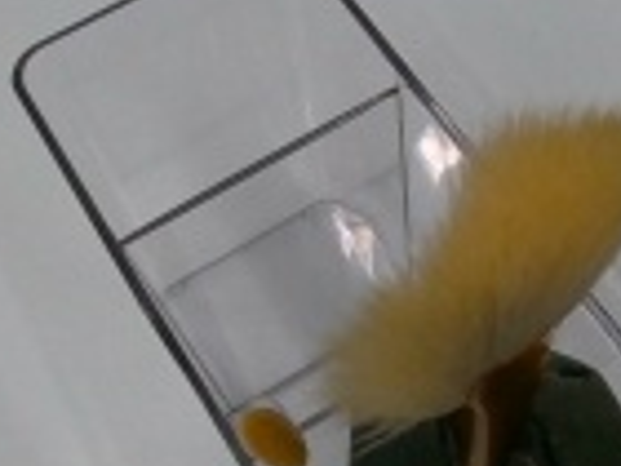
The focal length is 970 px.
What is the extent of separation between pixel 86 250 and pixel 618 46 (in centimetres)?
17.2

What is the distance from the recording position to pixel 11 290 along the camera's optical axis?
0.931 ft

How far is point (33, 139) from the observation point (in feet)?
1.011

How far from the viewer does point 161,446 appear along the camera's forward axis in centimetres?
25.5

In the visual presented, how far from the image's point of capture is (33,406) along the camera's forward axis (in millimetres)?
265

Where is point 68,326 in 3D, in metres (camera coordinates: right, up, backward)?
(-0.068, -0.027, -0.276)

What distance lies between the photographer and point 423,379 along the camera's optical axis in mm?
86

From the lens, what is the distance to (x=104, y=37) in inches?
7.55

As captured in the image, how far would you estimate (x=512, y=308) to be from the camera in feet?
0.280

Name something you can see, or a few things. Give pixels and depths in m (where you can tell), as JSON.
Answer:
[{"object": "clear holder", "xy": [161, 86]}, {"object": "brush", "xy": [512, 264], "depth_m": 0.085}]

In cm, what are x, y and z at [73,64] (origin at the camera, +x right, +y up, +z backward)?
(-4.5, 3.1, -19.2)

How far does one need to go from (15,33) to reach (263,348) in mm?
143

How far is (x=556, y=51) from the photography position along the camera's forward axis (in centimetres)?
30.2
